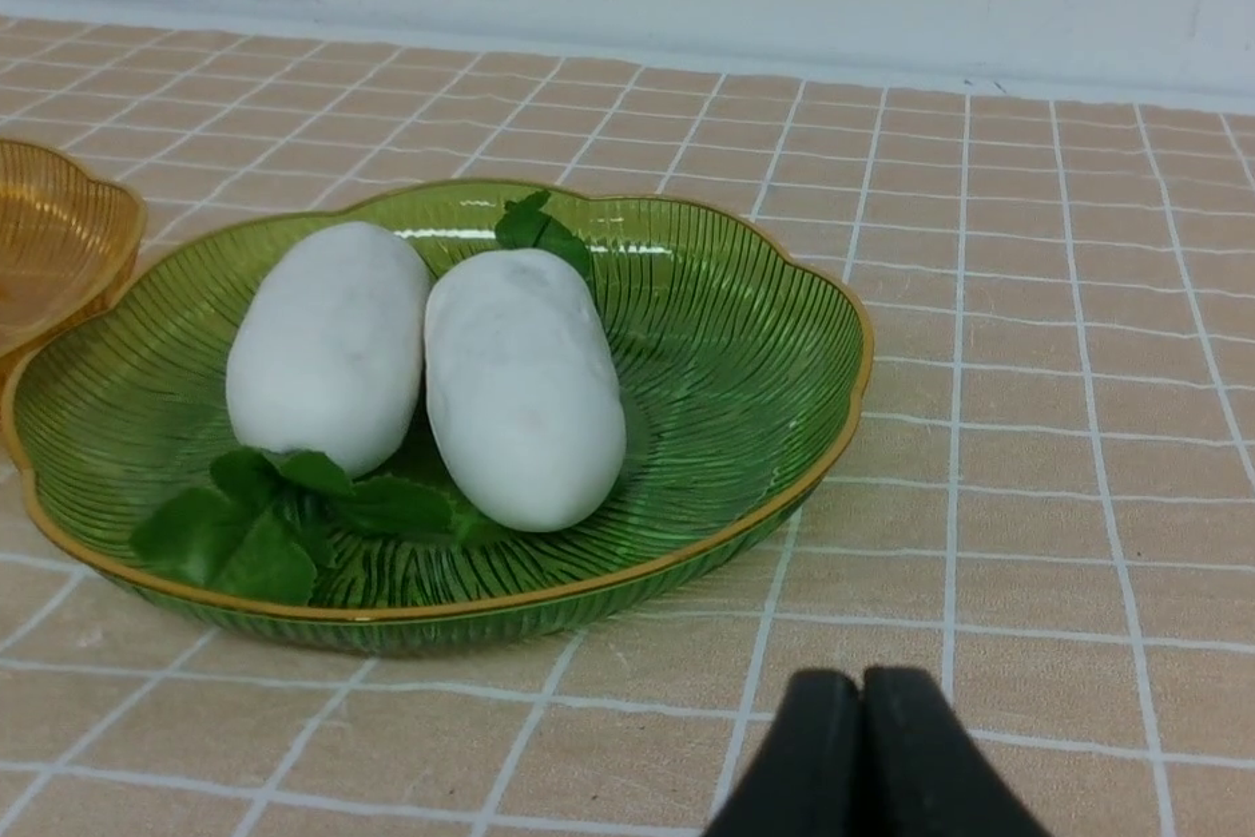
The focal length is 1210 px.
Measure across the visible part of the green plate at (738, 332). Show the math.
Real span: about 22.9 cm
Edge pixels: (26, 501), (870, 332)
Span in pixels = sqrt((870 - 26)^2 + (501 - 332)^2) = 861 px
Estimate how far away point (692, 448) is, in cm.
38.5
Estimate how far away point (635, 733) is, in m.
0.289
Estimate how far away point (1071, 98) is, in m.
0.689
